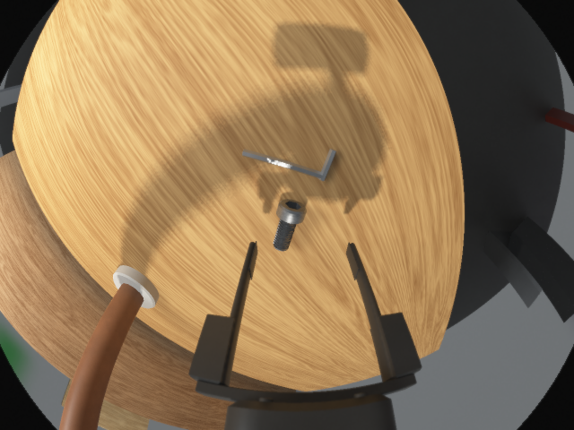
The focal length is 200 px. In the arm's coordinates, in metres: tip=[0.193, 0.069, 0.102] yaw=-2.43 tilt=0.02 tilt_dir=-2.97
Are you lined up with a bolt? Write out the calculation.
Bolt: at (290, 219)
Going straight down, the gripper lands at: (299, 218)
Error right in the image ≈ -0.010 m
Error up in the image ≈ 0.014 m
Image right, in the arm's axes = (cos(yaw), sin(yaw)) = (cos(-2.43), sin(-2.43)) = (-0.757, -0.653)
Image up, in the arm's axes = (-sin(yaw), cos(yaw)) = (0.653, -0.757)
Move = error right × image right + error up × image up = -0.010 × (-0.757, -0.653) + 0.014 × (0.653, -0.757) = (0.017, -0.004) m
Target = tip + move = (0.193, 0.069) + (0.017, -0.004) = (0.210, 0.065) m
Distance to move = √(0.017² + (-0.004)²) = 0.017 m
Lined up (within 0.02 m)? 0.017 < 0.02, so yes
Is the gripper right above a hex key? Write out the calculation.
Hex key: at (294, 166)
Going straight down, the gripper lands at: (299, 218)
Error right in the image ≈ -0.007 m
Error up in the image ≈ 0.052 m
Image right, in the arm's axes = (cos(yaw), sin(yaw)) = (cos(-2.43), sin(-2.43)) = (-0.757, -0.653)
Image up, in the arm's axes = (-sin(yaw), cos(yaw)) = (0.653, -0.757)
Move = error right × image right + error up × image up = -0.007 × (-0.757, -0.653) + 0.052 × (0.653, -0.757) = (0.039, -0.035) m
Target = tip + move = (0.193, 0.069) + (0.039, -0.035) = (0.232, 0.034) m
Distance to move = √(0.039² + (-0.035)²) = 0.052 m
Lined up (within 0.02 m)? 0.052 ≥ 0.02, so no
